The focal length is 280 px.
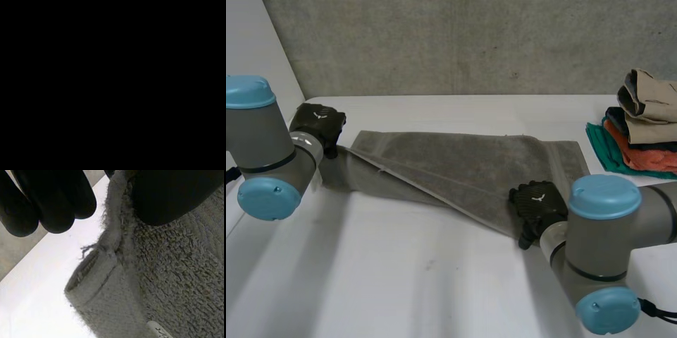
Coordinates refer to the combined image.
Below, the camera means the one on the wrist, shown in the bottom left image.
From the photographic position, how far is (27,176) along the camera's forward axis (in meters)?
0.115

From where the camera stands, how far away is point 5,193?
111 millimetres

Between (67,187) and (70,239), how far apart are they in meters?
0.367

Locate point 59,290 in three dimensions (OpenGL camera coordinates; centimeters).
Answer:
(-7.7, -5.2, -40.2)

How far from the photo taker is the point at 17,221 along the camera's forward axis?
0.113 m

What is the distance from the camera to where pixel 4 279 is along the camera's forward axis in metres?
0.607

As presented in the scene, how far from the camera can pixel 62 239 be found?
521 millimetres

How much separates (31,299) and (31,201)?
0.356 m

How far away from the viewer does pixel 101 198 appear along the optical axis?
53.7cm

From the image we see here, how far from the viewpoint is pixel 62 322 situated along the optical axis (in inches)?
13.67

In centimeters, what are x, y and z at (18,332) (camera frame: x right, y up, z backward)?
(-13.9, -11.7, -40.4)

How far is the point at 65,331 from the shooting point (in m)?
0.331

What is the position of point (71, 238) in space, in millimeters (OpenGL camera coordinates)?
(-73, 29, -493)

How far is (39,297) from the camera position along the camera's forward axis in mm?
430
